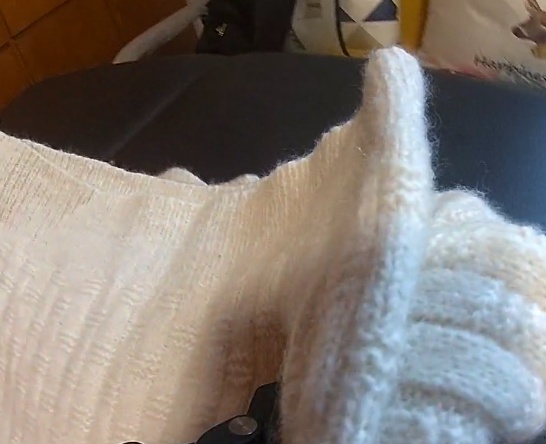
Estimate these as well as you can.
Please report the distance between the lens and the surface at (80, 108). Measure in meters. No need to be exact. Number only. 0.57
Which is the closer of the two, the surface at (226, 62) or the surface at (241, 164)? surface at (241, 164)
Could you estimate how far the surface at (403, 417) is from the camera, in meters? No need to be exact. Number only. 0.06
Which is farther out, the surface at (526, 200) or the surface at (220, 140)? surface at (220, 140)
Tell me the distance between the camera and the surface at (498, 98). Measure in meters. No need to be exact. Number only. 0.29
